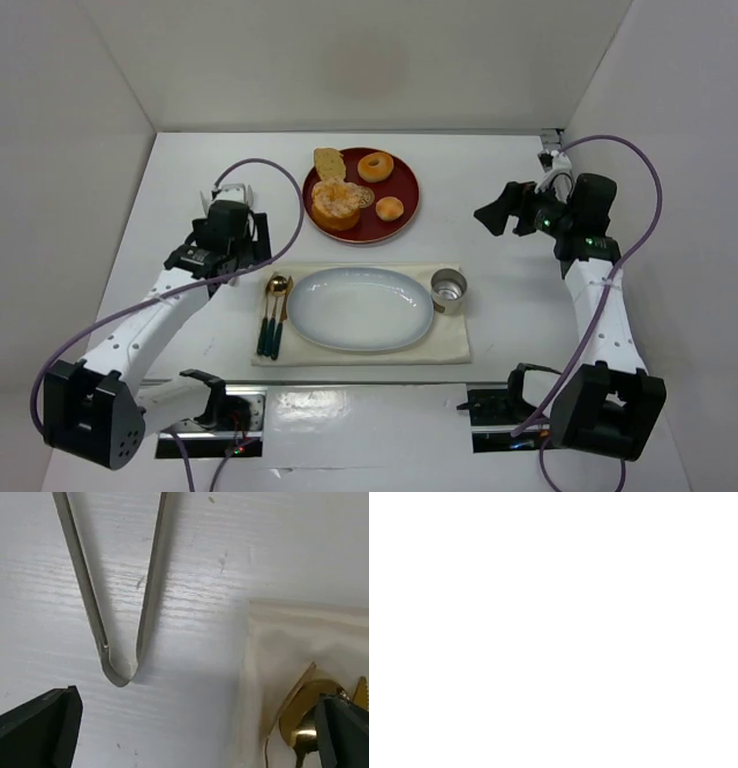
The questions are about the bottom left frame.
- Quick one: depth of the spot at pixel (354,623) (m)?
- Maybe 0.252 metres.
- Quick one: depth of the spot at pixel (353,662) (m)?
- Maybe 0.252 metres.
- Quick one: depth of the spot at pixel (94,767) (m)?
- Maybe 0.279 metres.
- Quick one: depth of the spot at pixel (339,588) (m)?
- Maybe 0.260 metres.
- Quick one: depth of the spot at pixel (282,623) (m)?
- Maybe 0.253 metres.
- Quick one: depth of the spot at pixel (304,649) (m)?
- Maybe 0.252 metres.
